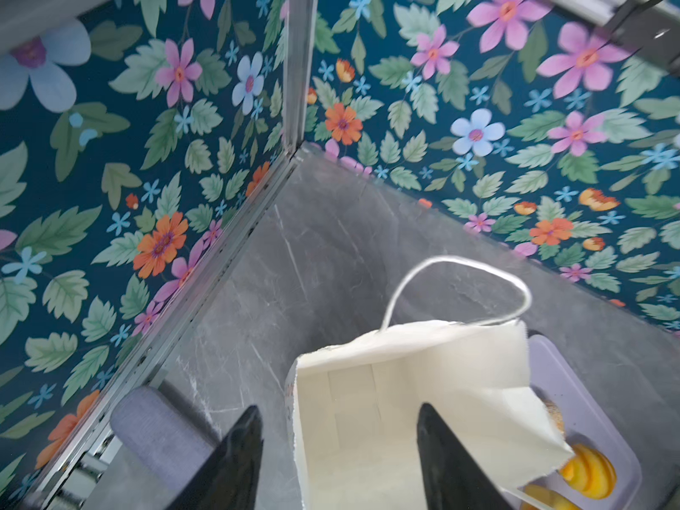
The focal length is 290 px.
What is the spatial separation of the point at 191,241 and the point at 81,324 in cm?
19.2

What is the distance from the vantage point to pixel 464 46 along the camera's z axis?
16.83 inches

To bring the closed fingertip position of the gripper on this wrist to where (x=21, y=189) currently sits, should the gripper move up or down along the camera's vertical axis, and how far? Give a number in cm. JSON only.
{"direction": "up", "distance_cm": 10.2}

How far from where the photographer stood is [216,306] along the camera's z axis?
47.5 cm

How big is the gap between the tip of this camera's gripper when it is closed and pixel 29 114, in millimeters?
304

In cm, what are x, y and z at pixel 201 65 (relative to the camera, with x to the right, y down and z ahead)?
(-17.0, -21.9, 35.5)

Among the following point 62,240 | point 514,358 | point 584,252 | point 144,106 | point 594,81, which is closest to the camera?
point 514,358

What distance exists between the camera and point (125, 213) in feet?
1.127

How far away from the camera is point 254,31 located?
1.376 ft

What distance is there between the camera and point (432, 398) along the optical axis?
353 mm

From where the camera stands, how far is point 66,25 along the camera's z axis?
0.214 metres

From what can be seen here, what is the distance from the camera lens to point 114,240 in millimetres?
345

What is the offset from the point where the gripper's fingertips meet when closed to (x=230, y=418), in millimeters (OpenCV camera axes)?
(-160, 172, 320)

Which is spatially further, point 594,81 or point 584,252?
point 584,252

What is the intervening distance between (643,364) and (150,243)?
95.9 centimetres

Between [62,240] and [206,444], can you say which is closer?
[62,240]

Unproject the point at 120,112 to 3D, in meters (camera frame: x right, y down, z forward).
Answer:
(-0.216, -0.131, 0.284)

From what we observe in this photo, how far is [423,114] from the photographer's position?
52.9cm

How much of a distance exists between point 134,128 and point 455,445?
0.383m

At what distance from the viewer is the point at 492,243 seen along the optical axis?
0.659 metres

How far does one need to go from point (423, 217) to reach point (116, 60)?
55.5 centimetres

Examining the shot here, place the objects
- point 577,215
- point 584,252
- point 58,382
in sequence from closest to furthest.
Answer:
point 58,382 → point 577,215 → point 584,252

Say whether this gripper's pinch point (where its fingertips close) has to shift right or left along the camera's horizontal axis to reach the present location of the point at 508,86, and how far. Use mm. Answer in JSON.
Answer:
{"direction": "right", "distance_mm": 262}

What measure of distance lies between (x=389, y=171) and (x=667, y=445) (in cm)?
73.4

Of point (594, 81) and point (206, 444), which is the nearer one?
point (206, 444)

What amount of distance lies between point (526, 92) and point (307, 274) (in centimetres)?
45.0

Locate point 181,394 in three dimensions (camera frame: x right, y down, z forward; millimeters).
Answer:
(-231, 191, 415)
